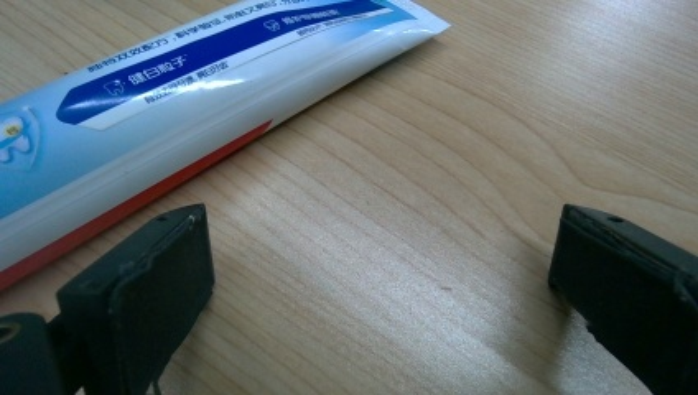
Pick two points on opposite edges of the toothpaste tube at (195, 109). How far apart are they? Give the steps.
Real span ≈ 3.7 cm
Opposite edges: (153, 38), (223, 156)
Apparent span = sqrt((223 - 153)^2 + (156 - 38)^2) = 137 px
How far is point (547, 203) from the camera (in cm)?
10.8
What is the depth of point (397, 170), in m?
0.114
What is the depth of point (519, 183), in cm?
11.2
